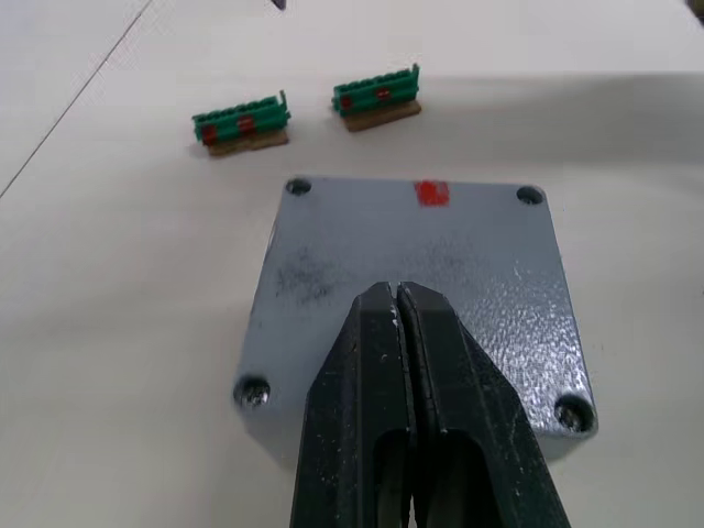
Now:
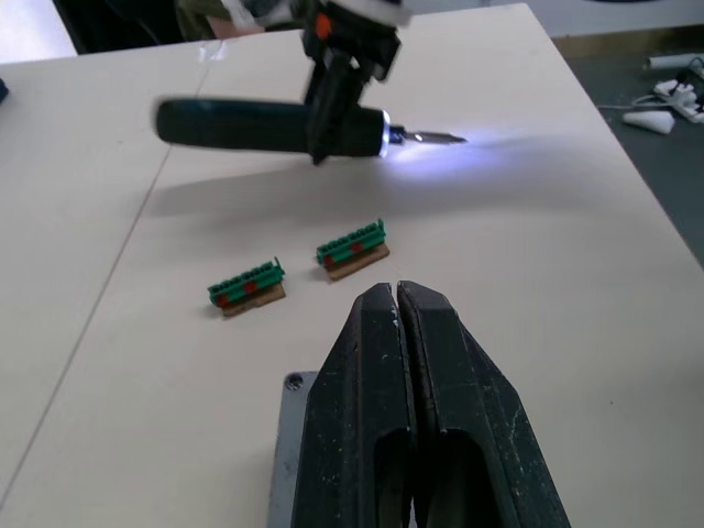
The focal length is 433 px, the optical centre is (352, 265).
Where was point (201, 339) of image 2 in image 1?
[178, 177]
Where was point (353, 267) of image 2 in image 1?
[376, 120]
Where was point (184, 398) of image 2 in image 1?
[149, 237]
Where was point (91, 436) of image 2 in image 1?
[25, 267]
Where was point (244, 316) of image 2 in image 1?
[235, 159]
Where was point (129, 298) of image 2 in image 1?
[93, 127]
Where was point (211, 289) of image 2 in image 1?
[197, 118]
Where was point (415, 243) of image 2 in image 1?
[453, 104]
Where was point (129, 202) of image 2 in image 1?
[105, 31]
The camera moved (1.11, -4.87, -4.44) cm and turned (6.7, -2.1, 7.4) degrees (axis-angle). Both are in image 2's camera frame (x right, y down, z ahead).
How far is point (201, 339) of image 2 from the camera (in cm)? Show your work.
Same point in image 1: (178, 177)
Lens distortion: small
Without the rotation = (178, 177) rotated by (-6.7, 2.1, -7.4) degrees = (192, 251)
Disparity in y = 251 − 339 = -88 px
Pixels from centre = 251 − 265 = -14 px
Depth = (focal length × move down − pixels from centre × move ahead) ÷ disparity = (433 × (-4.87) − (-14) × (-4.44)) ÷ (-88) = (-2108.71 − 62.16) ÷ (-88) = -2170.87 ÷ (-88) = 24.7 cm
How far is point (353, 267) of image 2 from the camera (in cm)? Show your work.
Same point in image 1: (376, 120)
Lens distortion: small
Without the rotation = (376, 120) rotated by (-6.7, 2.1, -7.4) degrees = (376, 171)
Disparity in y = 171 − 267 = -96 px
Pixels from centre = 171 − 265 = -94 px
Depth = (focal length × move down − pixels from centre × move ahead) ÷ disparity = (433 × (-4.87) − (-94) × (-4.44)) ÷ (-96) = (-2108.71 − 417.36) ÷ (-96) = -2526.07 ÷ (-96) = 26.3 cm
